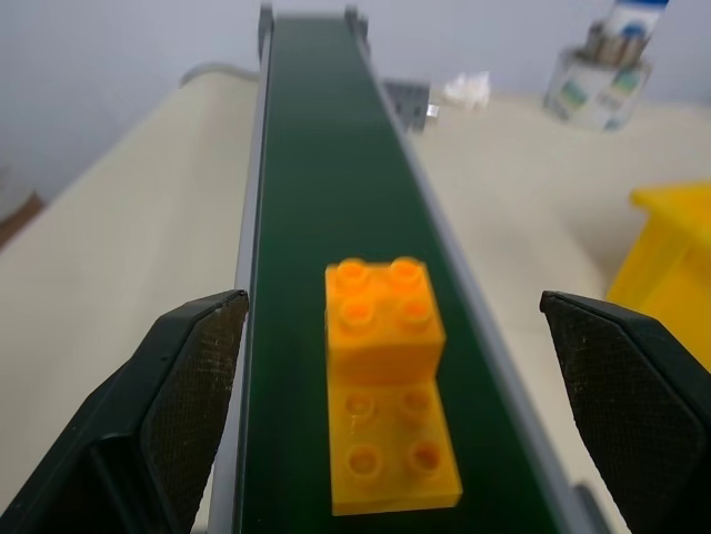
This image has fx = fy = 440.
Please estimate how far point (423, 369) lies from the yellow-orange block @ (389, 378). (Unit: cm) Number only. -> 0.9
Please estimate how far point (147, 131) lies from point (687, 371). (Unit: cm) Number only. -> 48.1
Please estimate how far point (558, 299) lies from point (261, 120). (Unit: cm) Number only. -> 23.0
Please estimate how far point (363, 338) lies from point (79, 199). (Unit: cm) Number only. -> 33.3
Quick one: depth of the yellow-orange block @ (389, 378), in cm? Number only. -> 11.5
Of the two, point (423, 369) and point (687, 371), which one is farther back? -> point (423, 369)
Say the depth of point (147, 131). (Unit: cm) Number only. -> 43.9
Check: point (261, 120) nearer than 12 cm to camera? Write 1 for yes and 0 for no. -> 0
